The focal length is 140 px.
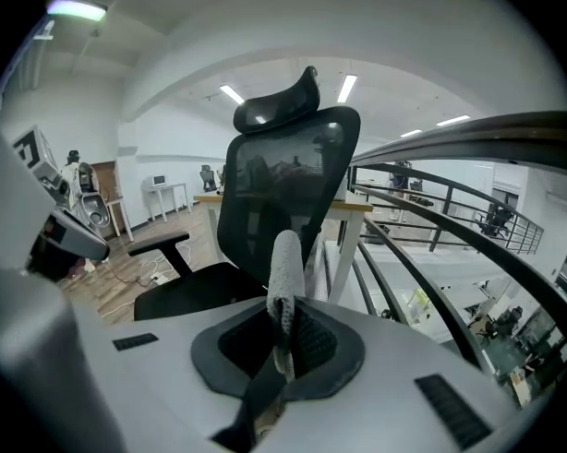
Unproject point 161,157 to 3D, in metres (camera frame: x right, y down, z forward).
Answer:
(-2.839, -1.618, 2.426)

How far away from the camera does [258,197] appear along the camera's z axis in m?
0.412

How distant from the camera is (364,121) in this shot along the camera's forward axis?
11.479 feet

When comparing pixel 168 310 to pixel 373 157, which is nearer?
pixel 168 310

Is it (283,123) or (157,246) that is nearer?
(283,123)

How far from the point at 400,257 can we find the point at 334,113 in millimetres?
499

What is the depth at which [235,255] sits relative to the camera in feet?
1.732

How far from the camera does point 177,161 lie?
2911 mm

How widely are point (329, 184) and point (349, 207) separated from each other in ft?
0.826

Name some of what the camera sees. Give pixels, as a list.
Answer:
- grey-white cloth (285, 266)

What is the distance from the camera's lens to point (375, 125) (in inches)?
138.93

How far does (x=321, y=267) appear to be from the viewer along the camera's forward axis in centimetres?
129.4

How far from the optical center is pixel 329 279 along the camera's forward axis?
1.080 metres

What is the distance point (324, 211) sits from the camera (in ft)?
0.911

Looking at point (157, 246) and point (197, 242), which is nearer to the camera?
point (157, 246)

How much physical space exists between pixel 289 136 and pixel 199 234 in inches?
82.09

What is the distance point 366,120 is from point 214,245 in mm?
5362

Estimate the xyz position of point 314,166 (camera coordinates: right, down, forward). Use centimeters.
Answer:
(6.8, -13.3, 29.0)
